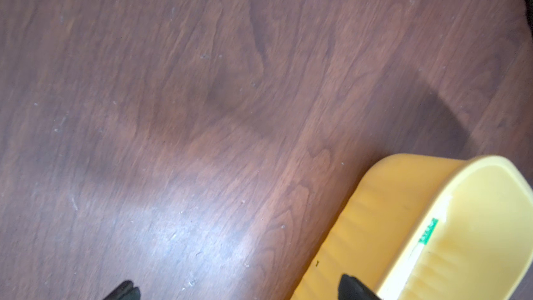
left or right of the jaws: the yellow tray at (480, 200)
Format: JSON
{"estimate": "right"}
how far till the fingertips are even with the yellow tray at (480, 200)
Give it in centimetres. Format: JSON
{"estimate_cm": 9}
